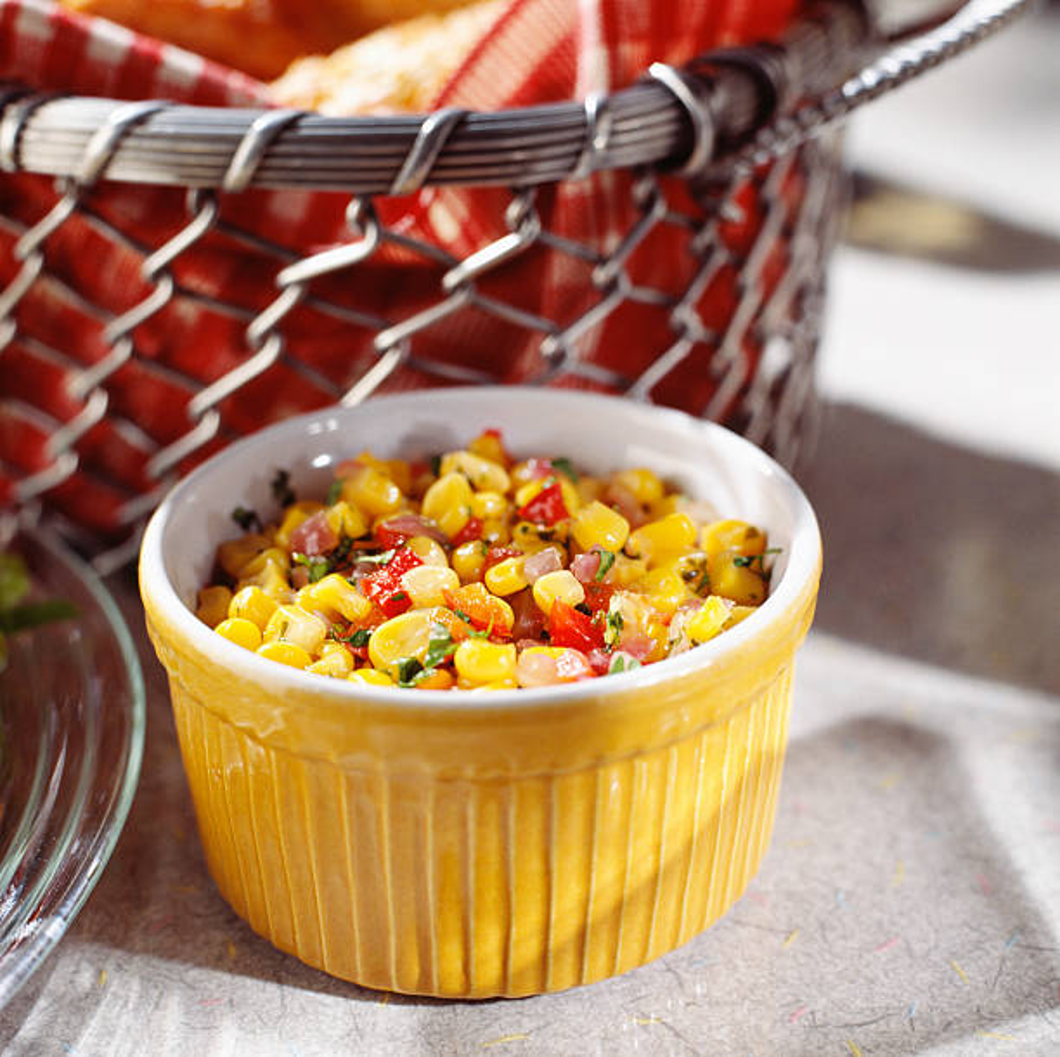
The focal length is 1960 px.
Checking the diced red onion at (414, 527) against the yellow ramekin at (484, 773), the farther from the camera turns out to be the diced red onion.
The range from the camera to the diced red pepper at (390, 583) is 278 mm.
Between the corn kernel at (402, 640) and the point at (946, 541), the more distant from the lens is the point at (946, 541).
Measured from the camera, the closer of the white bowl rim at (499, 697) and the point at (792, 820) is the white bowl rim at (499, 697).
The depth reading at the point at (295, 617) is 271 mm.
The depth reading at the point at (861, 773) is 320 mm.
